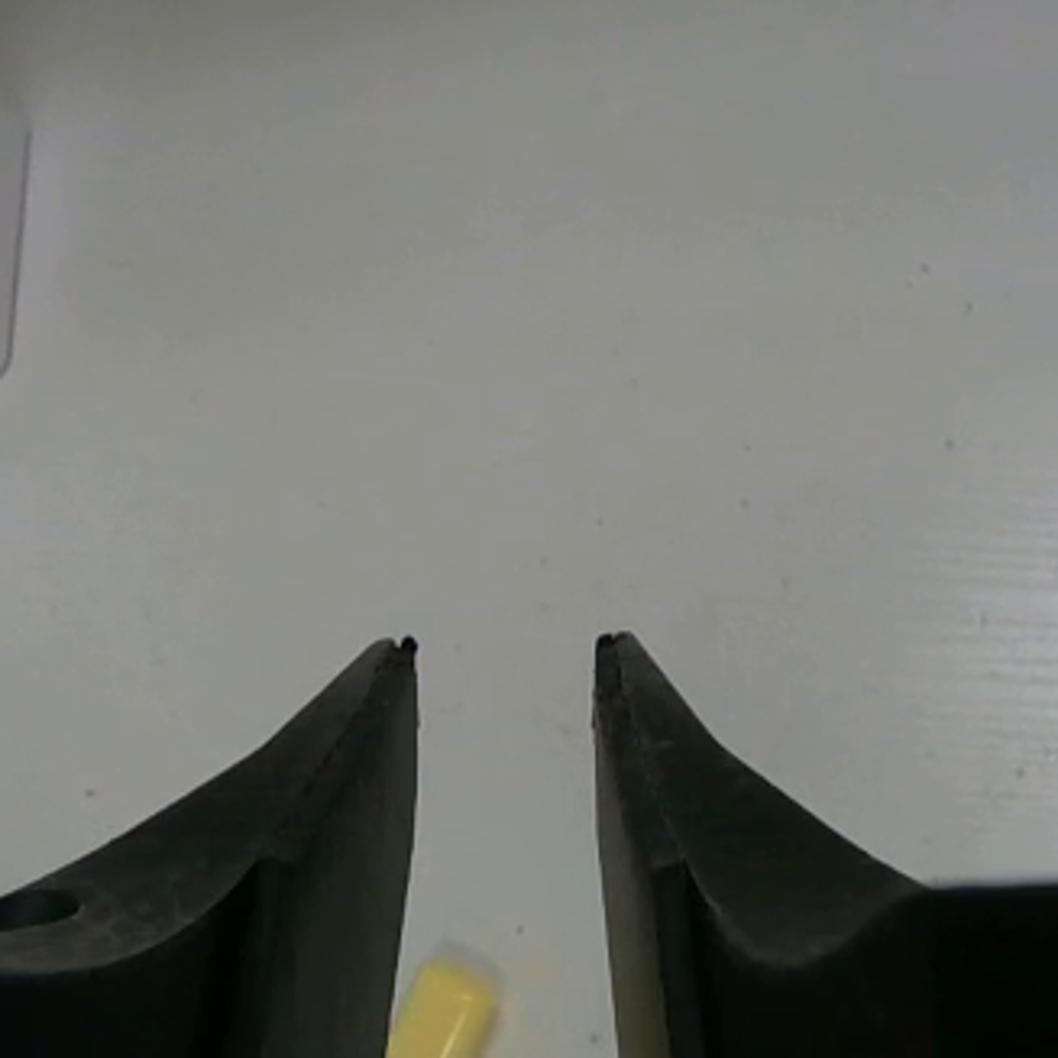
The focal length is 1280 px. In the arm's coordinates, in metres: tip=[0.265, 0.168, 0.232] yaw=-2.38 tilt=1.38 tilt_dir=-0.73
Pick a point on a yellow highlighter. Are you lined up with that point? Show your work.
Yellow highlighter: at (448, 1020)
Spot straight below the gripper: (849, 936)
Error right in the picture ≈ -0.106 m
Error up in the picture ≈ -0.017 m
Picture right, in the arm's axes = (cos(yaw), sin(yaw)) = (cos(-2.38), sin(-2.38)) = (-0.724, -0.690)
Picture up, in the arm's axes = (-sin(yaw), cos(yaw)) = (0.690, -0.724)
Move = error right · picture right + error up · picture up = -0.106 · (-0.724, -0.690) + (-0.017) · (0.690, -0.724) = (0.065, 0.085) m
New position = tip + move = (0.265, 0.168) + (0.065, 0.085) = (0.330, 0.253) m
Distance to move = √(0.065² + 0.085²) = 0.107 m
Lined up (within 0.02 m)? 0.107 ≥ 0.02, so no
